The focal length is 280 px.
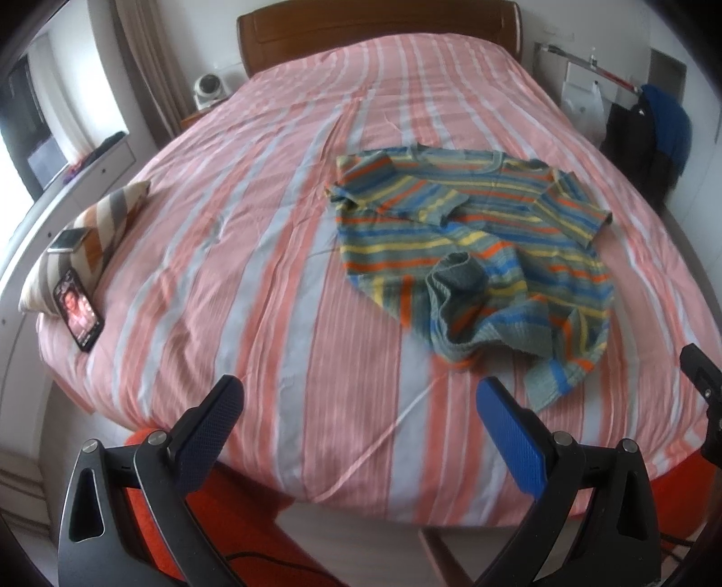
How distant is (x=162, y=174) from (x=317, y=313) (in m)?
0.682

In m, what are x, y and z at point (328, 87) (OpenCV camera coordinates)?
(-0.116, -0.815, 0.843)

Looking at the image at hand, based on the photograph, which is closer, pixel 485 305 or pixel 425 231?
pixel 485 305

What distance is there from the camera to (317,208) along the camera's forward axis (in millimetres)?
370

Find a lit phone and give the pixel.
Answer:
(79, 316)

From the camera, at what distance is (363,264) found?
298 millimetres

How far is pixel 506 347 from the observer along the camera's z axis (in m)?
0.229

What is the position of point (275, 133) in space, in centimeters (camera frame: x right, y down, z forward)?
(-20.5, -41.0, 57.9)

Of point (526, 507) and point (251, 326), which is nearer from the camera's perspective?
point (526, 507)

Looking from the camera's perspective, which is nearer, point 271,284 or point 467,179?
point 271,284

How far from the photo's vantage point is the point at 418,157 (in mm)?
433

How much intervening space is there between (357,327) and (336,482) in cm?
14.6

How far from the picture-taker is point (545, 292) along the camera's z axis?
245 mm

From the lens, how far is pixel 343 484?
204mm

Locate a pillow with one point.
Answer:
(97, 230)

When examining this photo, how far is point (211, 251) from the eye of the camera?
0.346m

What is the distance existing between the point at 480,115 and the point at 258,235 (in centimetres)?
64.5

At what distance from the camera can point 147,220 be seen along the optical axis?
1.435ft

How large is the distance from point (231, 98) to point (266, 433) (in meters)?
1.515
